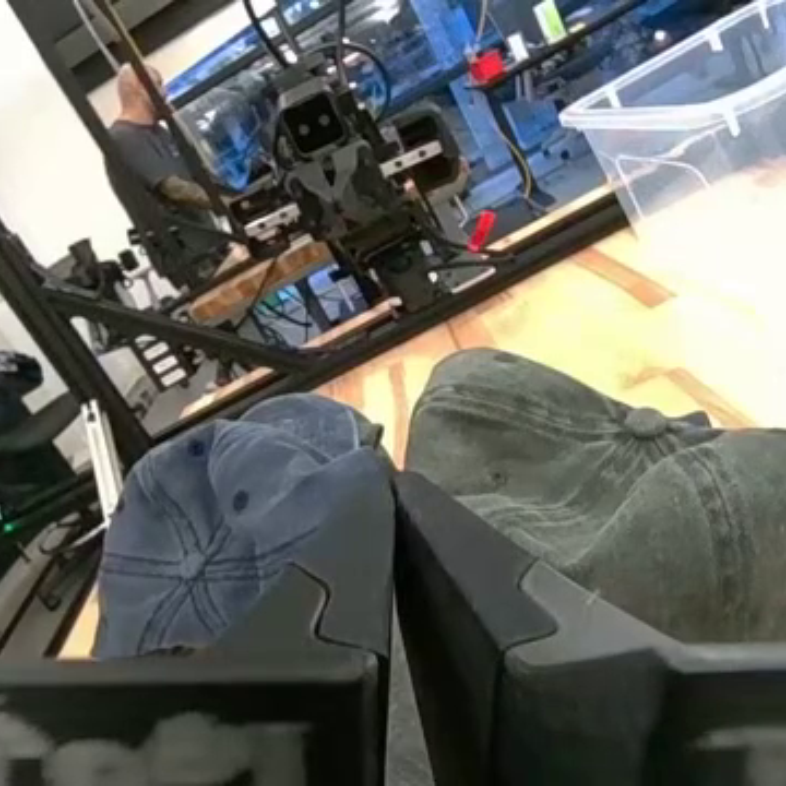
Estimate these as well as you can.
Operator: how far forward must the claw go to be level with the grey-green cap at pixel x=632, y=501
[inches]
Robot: 5.0 in
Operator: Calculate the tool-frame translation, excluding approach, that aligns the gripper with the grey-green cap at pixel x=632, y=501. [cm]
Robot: right: 9.7 cm and down: 7.0 cm
